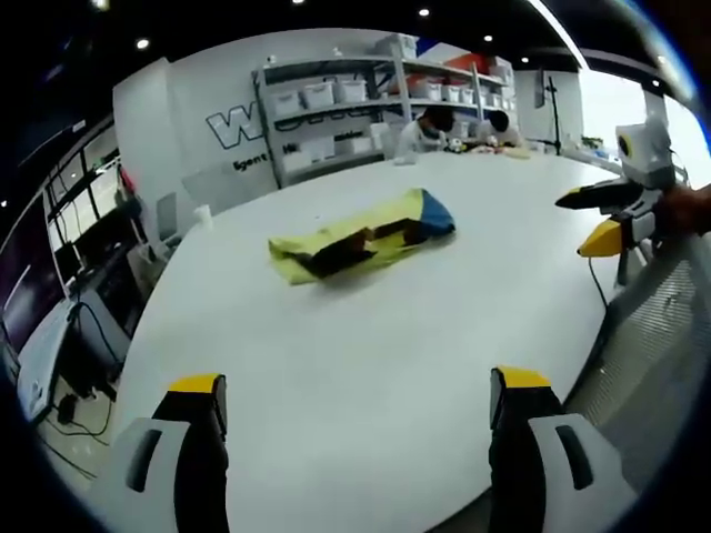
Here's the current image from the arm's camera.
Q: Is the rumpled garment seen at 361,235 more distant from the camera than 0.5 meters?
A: No.
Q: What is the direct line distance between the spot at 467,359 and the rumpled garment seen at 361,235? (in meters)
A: Approximately 0.188 meters.
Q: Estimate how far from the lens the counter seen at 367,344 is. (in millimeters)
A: Approximately 229 millimeters.
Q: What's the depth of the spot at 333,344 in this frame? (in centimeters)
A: Approximately 23.5 centimeters.
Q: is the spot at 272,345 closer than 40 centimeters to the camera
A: Yes.
